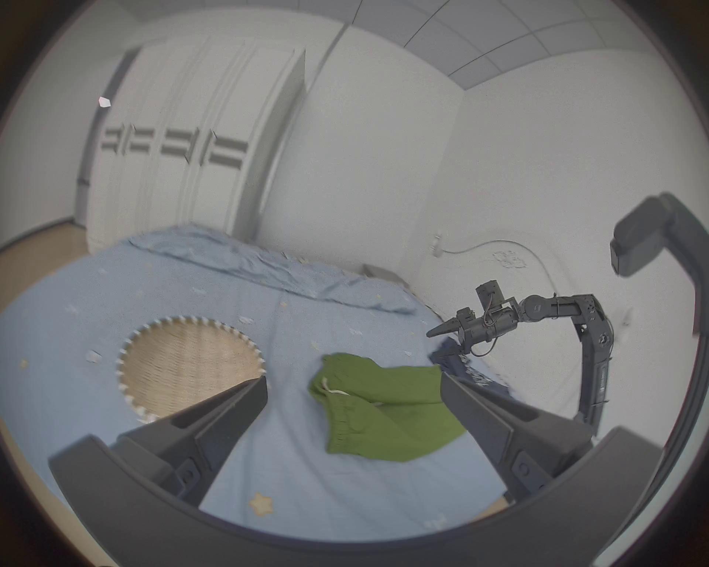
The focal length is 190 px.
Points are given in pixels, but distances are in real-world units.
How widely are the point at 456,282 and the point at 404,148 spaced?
145.1 cm

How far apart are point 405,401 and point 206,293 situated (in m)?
0.711

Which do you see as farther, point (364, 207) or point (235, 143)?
point (364, 207)

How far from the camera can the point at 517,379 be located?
69.6 centimetres

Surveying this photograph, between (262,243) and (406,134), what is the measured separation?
181.3 centimetres

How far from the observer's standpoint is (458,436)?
1.278 feet

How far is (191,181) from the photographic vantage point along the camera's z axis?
0.941 m

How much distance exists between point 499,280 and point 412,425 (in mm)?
954

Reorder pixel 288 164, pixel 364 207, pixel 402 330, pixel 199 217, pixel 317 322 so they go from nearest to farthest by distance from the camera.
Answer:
pixel 317 322 < pixel 402 330 < pixel 199 217 < pixel 288 164 < pixel 364 207

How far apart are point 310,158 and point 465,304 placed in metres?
1.741

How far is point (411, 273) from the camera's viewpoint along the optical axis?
187.0 centimetres

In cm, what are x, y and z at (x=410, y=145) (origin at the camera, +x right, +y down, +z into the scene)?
(57.8, -142.6, 166.8)

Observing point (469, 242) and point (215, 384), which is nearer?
point (215, 384)

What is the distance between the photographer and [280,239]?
1.742 metres

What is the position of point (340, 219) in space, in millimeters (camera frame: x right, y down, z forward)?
(-137, -633, 1809)

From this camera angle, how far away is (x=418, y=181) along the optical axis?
183.3 centimetres

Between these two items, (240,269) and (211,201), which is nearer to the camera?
(240,269)

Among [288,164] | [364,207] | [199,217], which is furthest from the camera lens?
[364,207]

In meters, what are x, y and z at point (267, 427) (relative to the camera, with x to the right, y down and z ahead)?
(-0.162, 0.267, 0.285)

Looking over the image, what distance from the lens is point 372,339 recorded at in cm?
72.0

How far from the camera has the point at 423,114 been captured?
155.0 centimetres

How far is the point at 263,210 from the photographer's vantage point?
159.1 centimetres

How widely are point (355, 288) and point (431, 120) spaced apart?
6.733 ft
